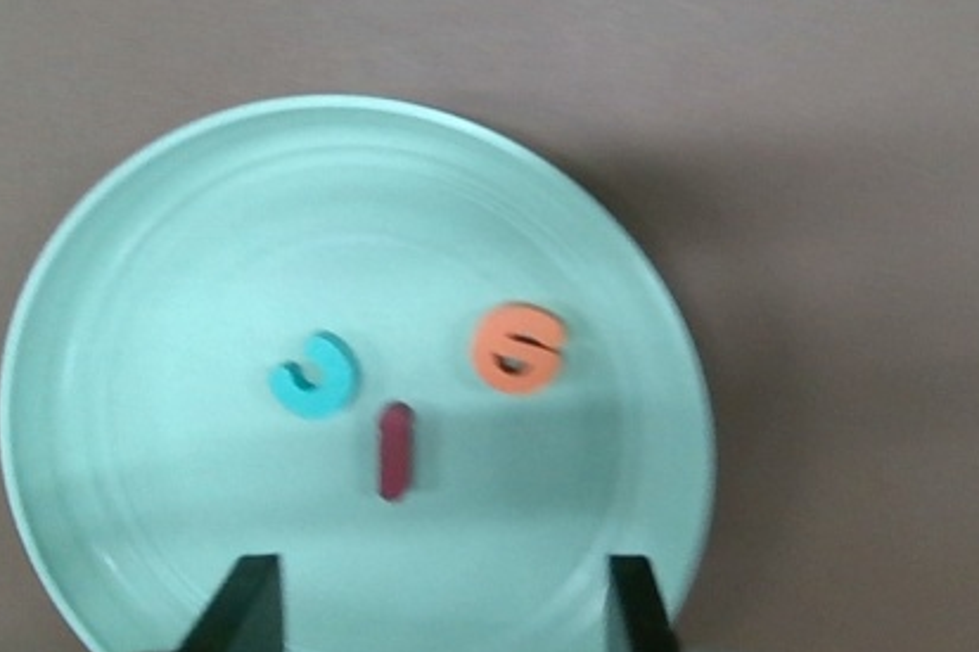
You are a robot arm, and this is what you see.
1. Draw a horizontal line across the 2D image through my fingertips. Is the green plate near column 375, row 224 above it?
Yes.
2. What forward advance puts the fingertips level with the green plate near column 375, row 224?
9.4 centimeters.
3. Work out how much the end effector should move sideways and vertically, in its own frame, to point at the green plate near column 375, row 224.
2.4 centimeters to the left, 6.2 centimeters up.
